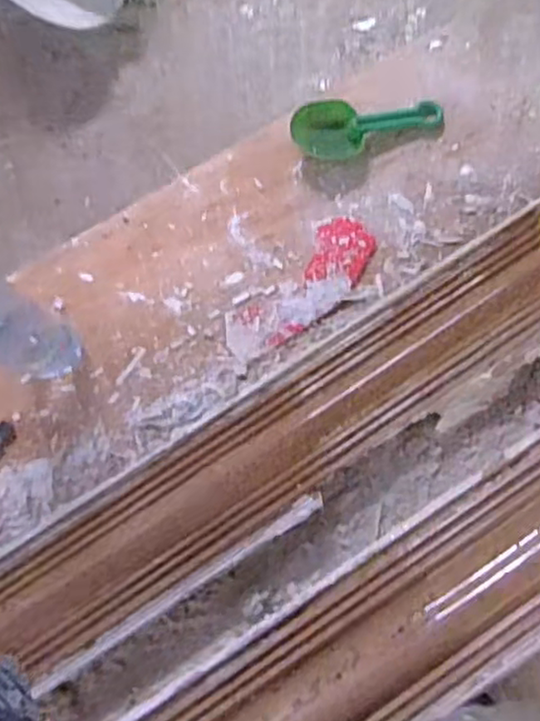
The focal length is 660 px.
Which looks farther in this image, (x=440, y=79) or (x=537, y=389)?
(x=440, y=79)

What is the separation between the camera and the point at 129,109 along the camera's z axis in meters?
1.733

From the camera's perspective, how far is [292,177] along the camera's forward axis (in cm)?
76.2

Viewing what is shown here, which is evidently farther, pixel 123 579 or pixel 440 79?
pixel 440 79

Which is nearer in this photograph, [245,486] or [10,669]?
[10,669]

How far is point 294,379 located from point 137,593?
251 mm

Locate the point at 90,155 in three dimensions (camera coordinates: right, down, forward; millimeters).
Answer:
(-468, -543, 1723)

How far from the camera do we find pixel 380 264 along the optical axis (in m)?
0.739

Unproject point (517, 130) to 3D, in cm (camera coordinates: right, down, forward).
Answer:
(29.6, -27.6, 75.8)

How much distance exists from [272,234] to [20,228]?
1155mm

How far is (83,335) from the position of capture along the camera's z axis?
74.9cm

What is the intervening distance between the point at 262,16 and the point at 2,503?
145.8 cm

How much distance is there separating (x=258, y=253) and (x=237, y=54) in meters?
1.178

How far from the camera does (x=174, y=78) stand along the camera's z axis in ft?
5.682

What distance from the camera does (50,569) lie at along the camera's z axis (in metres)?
0.669

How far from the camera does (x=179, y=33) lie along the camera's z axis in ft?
5.690

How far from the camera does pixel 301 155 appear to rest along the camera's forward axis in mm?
757

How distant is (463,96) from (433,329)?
1.021 feet

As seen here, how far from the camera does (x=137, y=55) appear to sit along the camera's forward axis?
5.718 feet

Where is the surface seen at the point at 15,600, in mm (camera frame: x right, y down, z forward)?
(-238, 222, 664)

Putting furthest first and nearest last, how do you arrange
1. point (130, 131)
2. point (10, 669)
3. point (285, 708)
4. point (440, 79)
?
point (130, 131) > point (440, 79) > point (285, 708) > point (10, 669)

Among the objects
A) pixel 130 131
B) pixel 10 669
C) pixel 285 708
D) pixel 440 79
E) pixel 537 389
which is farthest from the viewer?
pixel 130 131

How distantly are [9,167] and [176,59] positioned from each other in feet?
1.723
